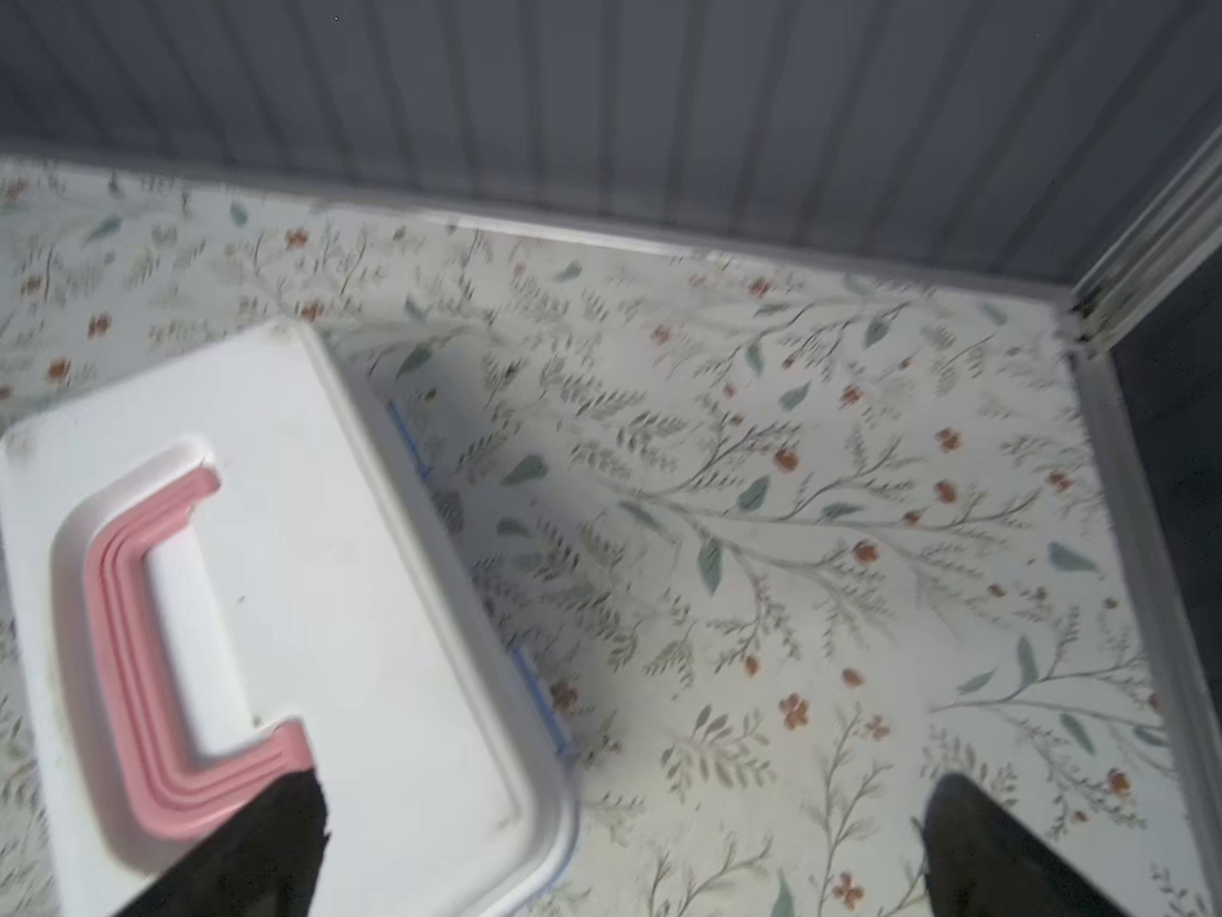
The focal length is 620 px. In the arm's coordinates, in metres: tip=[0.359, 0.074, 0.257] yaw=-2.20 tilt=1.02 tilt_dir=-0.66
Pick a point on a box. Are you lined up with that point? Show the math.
Box: at (308, 634)
Spot straight below the gripper: (592, 848)
Error right in the image ≈ -0.106 m
Error up in the image ≈ 0.062 m
Image right, in the arm's axes = (cos(yaw), sin(yaw)) = (cos(-2.20), sin(-2.20)) = (-0.589, -0.808)
Image up, in the arm's axes = (-sin(yaw), cos(yaw)) = (0.808, -0.589)
Move = error right × image right + error up × image up = -0.106 × (-0.589, -0.808) + 0.062 × (0.808, -0.589) = (0.113, 0.049) m
Target = tip + move = (0.359, 0.074) + (0.113, 0.049) = (0.472, 0.123) m
Length of the move = √(0.113² + 0.049²) = 0.123 m
Lined up (within 0.02 m)? 0.123 ≥ 0.02, so no
